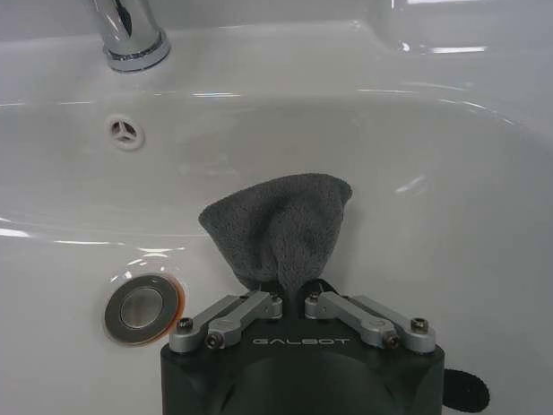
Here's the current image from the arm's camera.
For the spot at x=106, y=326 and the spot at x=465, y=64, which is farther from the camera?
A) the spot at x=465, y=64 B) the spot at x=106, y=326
B
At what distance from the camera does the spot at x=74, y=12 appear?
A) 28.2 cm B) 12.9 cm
A
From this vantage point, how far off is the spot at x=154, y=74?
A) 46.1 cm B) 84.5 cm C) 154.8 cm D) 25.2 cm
D
